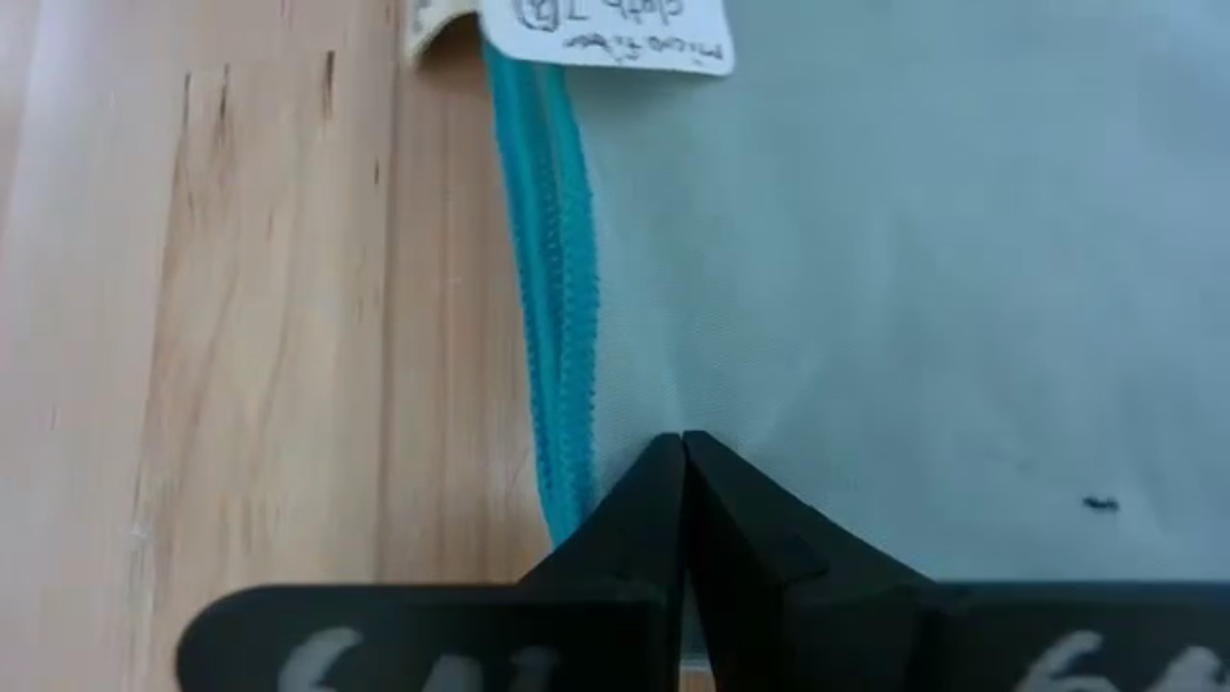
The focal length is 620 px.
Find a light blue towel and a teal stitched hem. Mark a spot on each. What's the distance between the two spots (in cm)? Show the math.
Light blue towel: at (873, 247), depth: about 11.4 cm
Teal stitched hem: at (535, 125), depth: about 12.2 cm
Offset across the image: about 6.8 cm
Depth offset = 12.2 - 11.4 = 0.8 cm
Total distance = sqrt(offset across the image^2 + depth offset^2) = sqrt(6.8^2 + 0.8^2) = 6.8 cm
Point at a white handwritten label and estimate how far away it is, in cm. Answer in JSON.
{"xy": [642, 35], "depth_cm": 11.6}
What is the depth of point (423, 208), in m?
0.129
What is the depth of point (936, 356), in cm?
10.9
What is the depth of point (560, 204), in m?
0.117
